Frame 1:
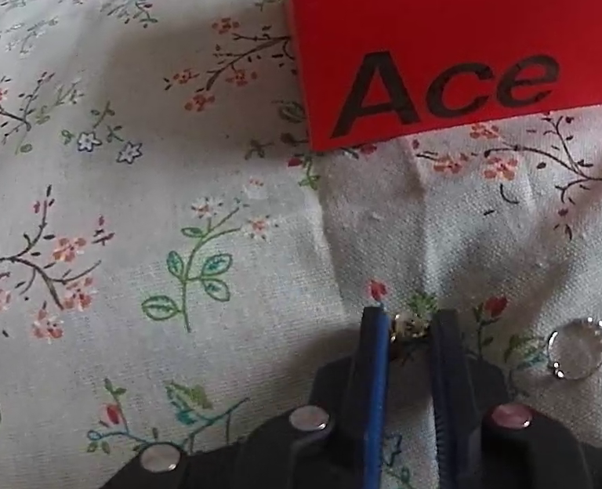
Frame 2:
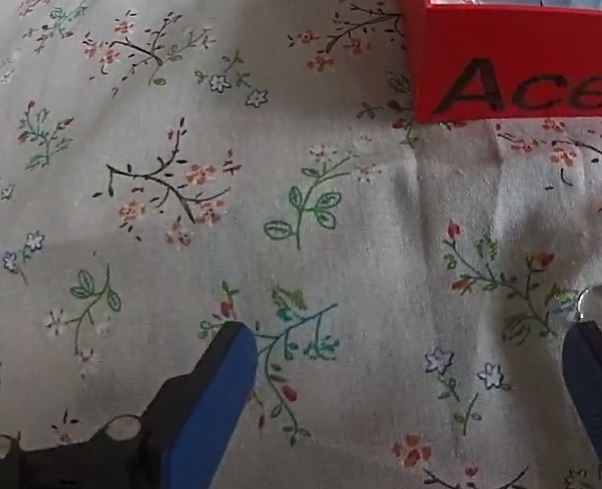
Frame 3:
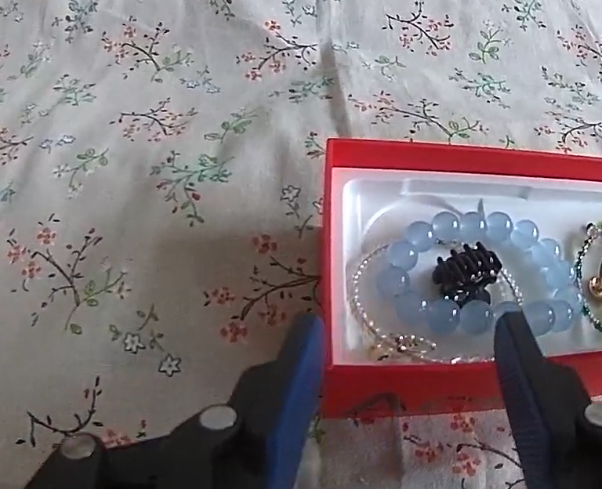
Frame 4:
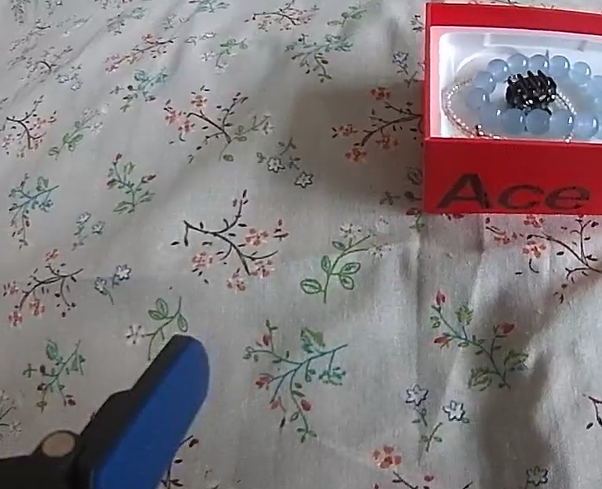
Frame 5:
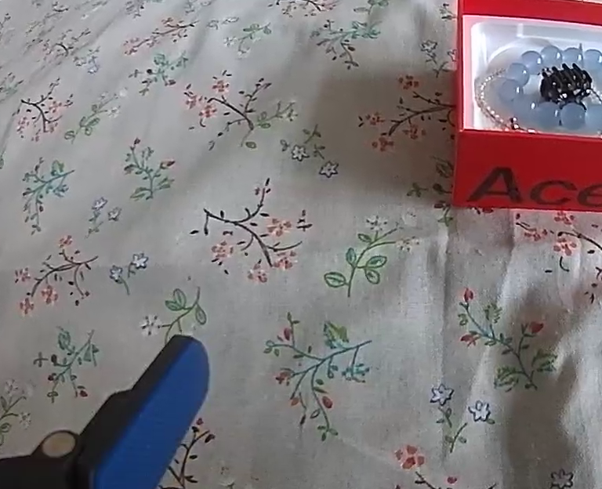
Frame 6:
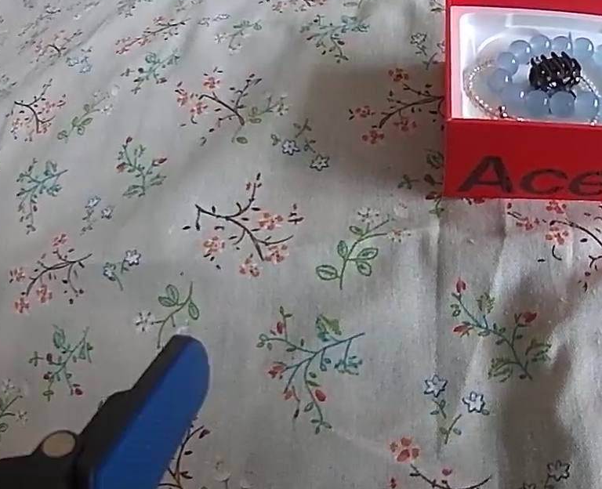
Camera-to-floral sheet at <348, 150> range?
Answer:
9.6 inches
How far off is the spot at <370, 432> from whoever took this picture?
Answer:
7.2 inches
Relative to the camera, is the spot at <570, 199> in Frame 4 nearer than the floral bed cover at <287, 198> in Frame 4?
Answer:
yes
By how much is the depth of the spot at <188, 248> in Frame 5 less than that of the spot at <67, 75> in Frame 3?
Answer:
3.7 inches
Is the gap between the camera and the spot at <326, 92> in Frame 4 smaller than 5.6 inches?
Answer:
no
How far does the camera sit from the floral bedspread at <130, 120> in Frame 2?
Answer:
7.5 inches
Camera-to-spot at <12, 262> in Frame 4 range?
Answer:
10.4 inches
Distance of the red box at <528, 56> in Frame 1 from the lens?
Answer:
4.7 inches
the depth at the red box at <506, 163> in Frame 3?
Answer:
7.3 inches
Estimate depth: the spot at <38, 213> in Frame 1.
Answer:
5.8 inches
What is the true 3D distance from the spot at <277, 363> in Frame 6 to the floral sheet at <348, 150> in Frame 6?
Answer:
4.4 inches
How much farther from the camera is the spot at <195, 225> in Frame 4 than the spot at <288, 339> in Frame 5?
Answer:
1.5 inches
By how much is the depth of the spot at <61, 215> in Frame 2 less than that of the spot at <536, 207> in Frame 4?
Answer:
1.2 inches
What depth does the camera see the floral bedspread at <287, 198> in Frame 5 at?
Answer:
9.5 inches
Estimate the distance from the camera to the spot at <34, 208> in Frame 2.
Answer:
7.1 inches
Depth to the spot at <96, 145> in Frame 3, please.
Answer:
10.5 inches
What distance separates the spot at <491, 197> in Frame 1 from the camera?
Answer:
4.9 inches
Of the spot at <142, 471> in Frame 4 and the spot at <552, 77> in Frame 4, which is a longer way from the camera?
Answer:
the spot at <552, 77> in Frame 4
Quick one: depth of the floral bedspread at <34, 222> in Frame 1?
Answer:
5.7 inches
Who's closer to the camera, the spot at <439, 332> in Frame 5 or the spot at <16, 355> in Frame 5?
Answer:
the spot at <439, 332> in Frame 5
